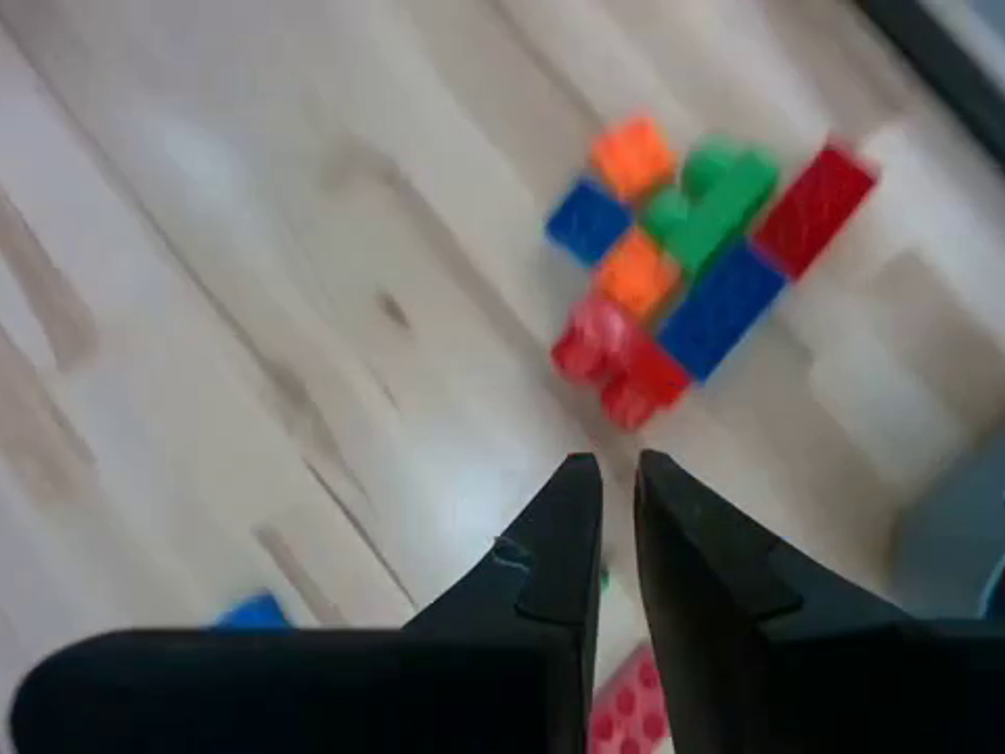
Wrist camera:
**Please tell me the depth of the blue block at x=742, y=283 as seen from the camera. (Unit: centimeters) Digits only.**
31.6

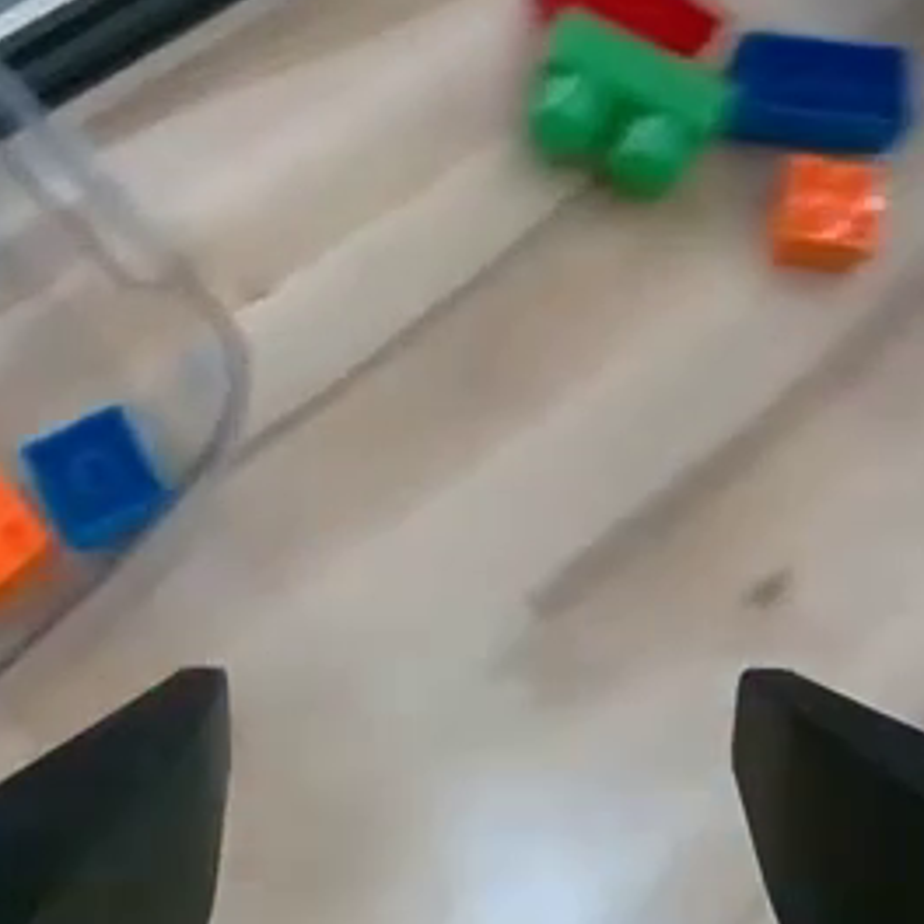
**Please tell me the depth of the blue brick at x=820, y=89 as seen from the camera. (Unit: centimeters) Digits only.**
39.7

